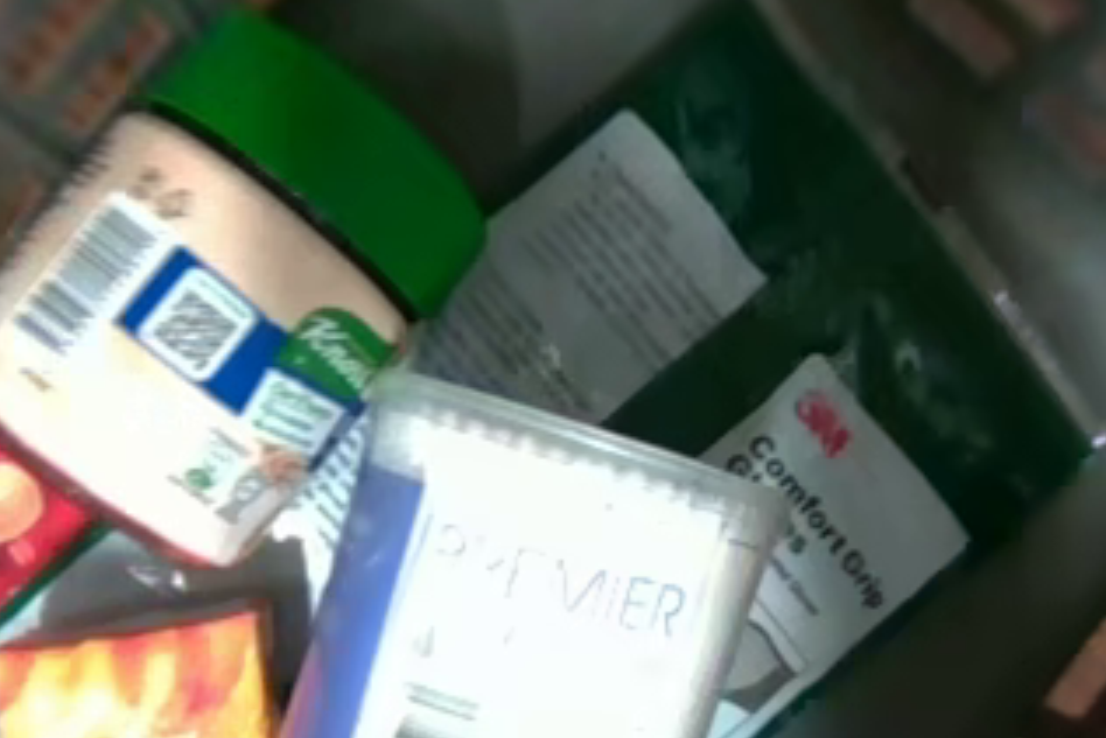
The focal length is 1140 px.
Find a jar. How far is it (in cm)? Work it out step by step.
Position in the image: (166, 355)
Edges: (61, 484), (372, 96)
Size in the image = √((372 − 61)² + (484 − 96)²) = 497 px
Physical size ≈ 8.2 cm
Depth = focal length × physical size / size in the image = 1140 × 8.2 / 497 = 18.8 cm
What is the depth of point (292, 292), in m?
0.187
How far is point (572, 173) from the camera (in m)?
0.248
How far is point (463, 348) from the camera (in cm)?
24.7
